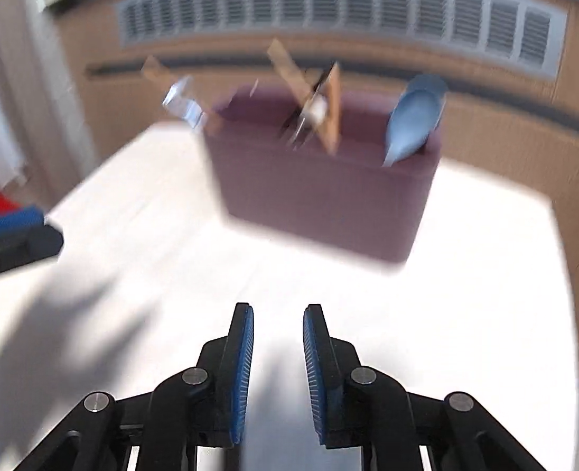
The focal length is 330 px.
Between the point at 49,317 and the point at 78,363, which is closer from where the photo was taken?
the point at 78,363

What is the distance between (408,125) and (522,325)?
0.185 meters

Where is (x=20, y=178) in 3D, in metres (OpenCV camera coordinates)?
(-1.589, -0.328, 1.414)

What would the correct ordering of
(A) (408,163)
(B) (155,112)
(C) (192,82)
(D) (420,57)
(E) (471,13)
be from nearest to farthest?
(A) (408,163) → (E) (471,13) → (D) (420,57) → (C) (192,82) → (B) (155,112)

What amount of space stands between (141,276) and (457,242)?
0.286 meters

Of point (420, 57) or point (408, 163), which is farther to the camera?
point (420, 57)

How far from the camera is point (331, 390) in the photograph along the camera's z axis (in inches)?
2.99

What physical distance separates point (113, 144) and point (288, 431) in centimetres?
64.1

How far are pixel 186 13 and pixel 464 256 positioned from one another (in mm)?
439

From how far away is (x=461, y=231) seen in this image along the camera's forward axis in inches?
10.99

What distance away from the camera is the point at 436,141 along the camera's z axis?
198 mm

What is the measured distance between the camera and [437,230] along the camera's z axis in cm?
28.2

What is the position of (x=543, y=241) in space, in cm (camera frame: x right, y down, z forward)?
(26.4, 0.8, 26.2)

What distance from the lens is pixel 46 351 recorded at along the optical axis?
0.208m

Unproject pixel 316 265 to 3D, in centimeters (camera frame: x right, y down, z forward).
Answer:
(2.2, 2.5, 26.5)

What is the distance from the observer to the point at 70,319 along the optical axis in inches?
9.14

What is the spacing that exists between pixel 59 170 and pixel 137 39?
336 millimetres

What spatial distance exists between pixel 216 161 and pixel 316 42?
0.193 m

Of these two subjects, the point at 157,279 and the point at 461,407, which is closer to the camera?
the point at 461,407

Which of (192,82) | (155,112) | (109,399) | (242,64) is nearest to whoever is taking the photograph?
(109,399)

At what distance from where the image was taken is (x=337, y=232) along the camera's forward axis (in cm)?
25.6

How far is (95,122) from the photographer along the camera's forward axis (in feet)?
1.866

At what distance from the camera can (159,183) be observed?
365mm
